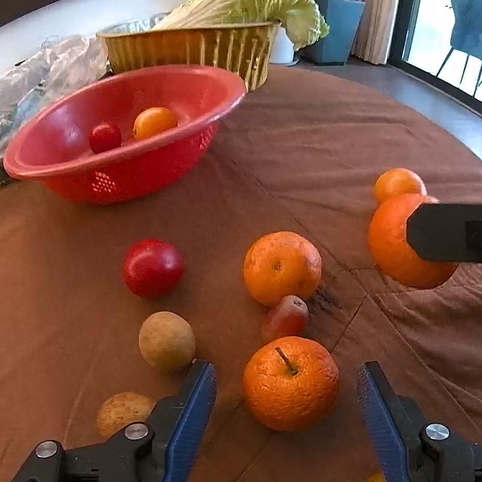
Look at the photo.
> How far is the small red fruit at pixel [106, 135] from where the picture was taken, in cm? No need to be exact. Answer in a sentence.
In camera coordinates, the small red fruit at pixel [106, 135] has a depth of 22 centimeters.
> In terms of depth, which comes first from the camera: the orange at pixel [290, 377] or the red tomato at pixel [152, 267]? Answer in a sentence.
Of the red tomato at pixel [152, 267] and the orange at pixel [290, 377], the one nearer the lens is the orange.
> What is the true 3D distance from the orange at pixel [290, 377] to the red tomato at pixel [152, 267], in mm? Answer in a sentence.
Measured point to point, the orange at pixel [290, 377] and the red tomato at pixel [152, 267] are 84 millimeters apart.
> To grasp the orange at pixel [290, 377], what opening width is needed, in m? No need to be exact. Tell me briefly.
The orange at pixel [290, 377] measures 0.03 meters across.
